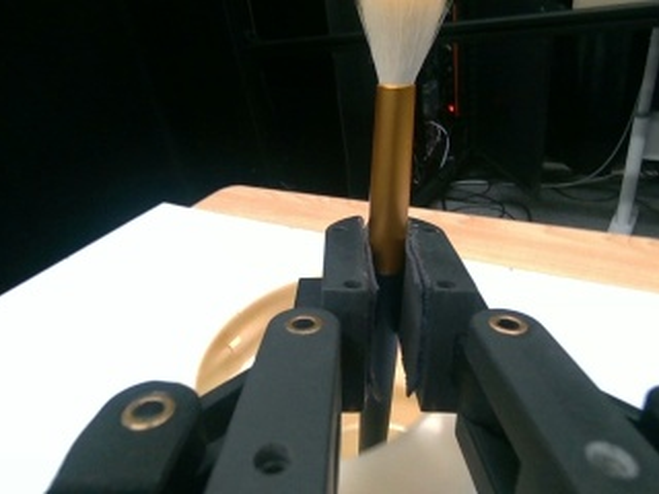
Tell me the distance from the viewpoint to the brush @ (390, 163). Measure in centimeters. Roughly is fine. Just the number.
9
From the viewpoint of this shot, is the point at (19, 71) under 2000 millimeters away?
yes
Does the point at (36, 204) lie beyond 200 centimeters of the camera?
no
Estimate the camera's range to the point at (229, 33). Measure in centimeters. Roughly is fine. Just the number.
127
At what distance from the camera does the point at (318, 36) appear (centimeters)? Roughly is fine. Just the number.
115
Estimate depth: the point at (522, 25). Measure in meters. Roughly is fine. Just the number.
0.84
